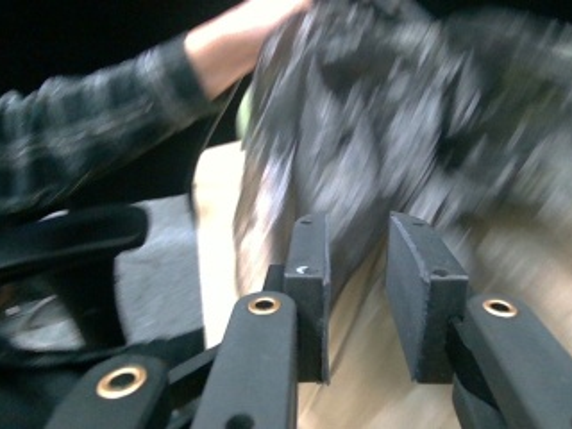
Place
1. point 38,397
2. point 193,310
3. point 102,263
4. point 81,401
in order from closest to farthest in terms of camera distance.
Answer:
point 81,401
point 38,397
point 102,263
point 193,310

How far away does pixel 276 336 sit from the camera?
0.199 ft

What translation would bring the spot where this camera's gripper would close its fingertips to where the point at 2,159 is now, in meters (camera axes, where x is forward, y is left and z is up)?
(0.280, 0.286, 0.058)

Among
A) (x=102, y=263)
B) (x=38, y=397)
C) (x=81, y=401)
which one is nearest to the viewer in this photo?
(x=81, y=401)

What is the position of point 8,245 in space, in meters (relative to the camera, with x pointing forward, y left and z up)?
(0.495, 0.332, -0.038)

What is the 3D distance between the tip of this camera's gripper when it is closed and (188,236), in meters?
1.476

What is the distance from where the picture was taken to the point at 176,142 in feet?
4.452

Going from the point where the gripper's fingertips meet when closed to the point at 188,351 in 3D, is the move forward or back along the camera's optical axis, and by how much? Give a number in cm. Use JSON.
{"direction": "forward", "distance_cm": 33.8}

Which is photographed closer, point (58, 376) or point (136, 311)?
point (58, 376)

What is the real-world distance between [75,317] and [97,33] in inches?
35.25

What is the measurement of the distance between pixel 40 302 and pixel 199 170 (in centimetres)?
107.2

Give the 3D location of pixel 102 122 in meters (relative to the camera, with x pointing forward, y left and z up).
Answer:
(0.391, 0.176, 0.089)

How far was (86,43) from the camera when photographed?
114.3 cm

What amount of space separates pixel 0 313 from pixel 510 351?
1.588 meters

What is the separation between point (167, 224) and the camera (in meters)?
1.621

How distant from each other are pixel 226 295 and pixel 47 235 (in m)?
0.273

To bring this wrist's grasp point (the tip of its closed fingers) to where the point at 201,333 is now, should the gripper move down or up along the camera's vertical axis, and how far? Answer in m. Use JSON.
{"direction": "down", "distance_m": 0.139}

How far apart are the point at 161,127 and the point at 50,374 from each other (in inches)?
10.57

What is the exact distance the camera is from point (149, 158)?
54.53 inches

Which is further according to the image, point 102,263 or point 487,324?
point 102,263

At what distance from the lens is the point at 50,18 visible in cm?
110.1

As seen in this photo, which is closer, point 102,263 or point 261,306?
point 261,306

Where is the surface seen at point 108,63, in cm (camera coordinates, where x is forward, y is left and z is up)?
(118.0, 51.7, 44.2)

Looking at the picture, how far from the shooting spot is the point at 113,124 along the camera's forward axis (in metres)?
0.392

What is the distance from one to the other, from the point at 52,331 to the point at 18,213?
97.8cm

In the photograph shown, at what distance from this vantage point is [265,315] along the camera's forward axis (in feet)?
0.218

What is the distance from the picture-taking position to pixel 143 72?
14.90 inches
